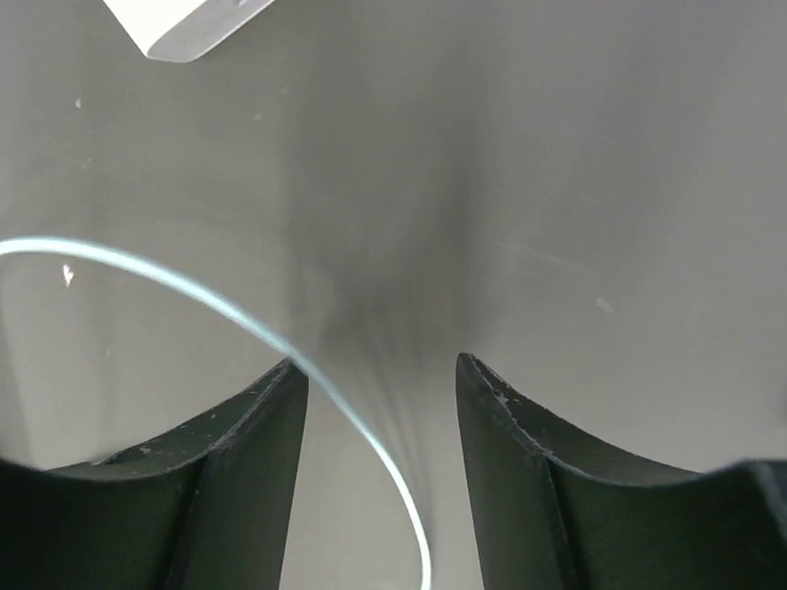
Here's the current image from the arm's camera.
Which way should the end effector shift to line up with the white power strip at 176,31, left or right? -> Left.
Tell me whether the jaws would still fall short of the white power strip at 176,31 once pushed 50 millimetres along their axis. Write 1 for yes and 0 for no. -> 0
